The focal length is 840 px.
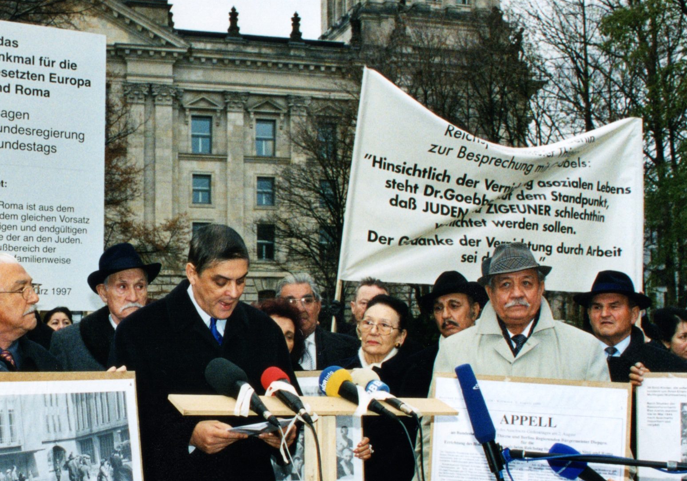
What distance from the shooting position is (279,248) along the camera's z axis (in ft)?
138

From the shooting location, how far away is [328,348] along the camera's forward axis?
6.82 meters

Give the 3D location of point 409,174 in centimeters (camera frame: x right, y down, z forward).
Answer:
(43, -43, 568)

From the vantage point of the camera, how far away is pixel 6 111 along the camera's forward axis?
500cm

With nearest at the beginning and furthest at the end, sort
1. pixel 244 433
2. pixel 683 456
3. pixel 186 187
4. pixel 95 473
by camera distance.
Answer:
pixel 244 433, pixel 95 473, pixel 683 456, pixel 186 187

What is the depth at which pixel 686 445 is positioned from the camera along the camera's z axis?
408cm

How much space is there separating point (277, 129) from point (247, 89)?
3096 mm

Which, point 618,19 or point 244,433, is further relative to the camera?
point 618,19

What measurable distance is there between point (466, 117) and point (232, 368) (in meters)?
23.0

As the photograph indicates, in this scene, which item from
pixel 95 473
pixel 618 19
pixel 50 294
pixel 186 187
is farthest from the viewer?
pixel 186 187

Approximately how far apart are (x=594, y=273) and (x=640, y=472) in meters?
2.04

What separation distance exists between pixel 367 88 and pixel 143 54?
151ft

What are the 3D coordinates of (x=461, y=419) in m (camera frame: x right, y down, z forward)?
(0.54, 0.82, 3.87)

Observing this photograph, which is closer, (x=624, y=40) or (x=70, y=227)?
(x=70, y=227)

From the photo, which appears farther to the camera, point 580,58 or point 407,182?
point 580,58

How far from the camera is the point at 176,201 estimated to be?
49.5 m

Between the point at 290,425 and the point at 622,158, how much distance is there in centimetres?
440

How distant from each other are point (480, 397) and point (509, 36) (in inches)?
889

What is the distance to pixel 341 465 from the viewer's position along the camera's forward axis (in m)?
4.56

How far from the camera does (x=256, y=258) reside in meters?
52.1

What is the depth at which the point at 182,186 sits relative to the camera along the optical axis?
4975 centimetres

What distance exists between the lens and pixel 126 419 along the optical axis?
322cm

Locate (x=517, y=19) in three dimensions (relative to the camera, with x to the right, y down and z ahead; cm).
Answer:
(479, -609, 2429)
